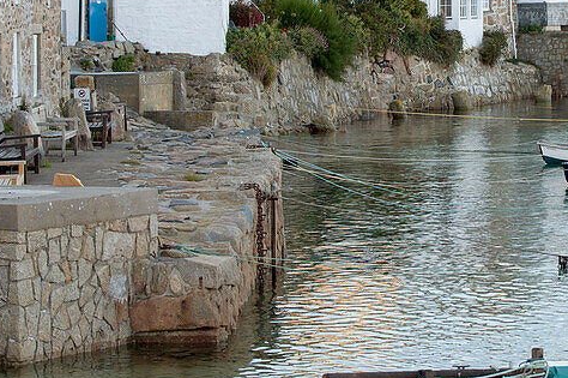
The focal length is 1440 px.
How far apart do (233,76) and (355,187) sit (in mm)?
10625

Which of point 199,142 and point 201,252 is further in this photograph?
point 199,142

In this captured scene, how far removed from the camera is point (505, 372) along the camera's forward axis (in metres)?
16.1

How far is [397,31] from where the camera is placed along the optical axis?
62137 millimetres

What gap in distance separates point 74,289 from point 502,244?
14.7 m

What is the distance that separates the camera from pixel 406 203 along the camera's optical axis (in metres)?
38.6

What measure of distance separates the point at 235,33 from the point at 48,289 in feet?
108

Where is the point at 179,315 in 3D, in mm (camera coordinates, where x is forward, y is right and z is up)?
(22087, -1569, -1889)

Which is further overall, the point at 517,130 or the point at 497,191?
the point at 517,130

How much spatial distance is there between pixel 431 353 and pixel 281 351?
7.77 feet

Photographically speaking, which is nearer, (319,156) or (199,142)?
(199,142)

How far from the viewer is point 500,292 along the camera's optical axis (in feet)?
91.0

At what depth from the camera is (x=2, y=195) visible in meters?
21.4

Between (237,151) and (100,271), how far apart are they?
53.1 ft

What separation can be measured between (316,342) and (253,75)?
29391 mm

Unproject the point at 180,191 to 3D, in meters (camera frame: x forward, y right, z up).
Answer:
(29.87, -2.11, -0.04)

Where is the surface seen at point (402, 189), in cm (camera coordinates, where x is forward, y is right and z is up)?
(4106, 336, 0)

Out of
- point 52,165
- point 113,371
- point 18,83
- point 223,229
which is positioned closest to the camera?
point 113,371

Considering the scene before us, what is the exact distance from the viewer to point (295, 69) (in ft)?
182

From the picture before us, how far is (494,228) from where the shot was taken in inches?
1390

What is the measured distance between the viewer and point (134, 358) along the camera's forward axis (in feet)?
70.4

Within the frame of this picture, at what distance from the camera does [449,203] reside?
38741 mm

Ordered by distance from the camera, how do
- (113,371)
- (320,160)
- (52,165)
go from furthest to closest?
1. (320,160)
2. (52,165)
3. (113,371)
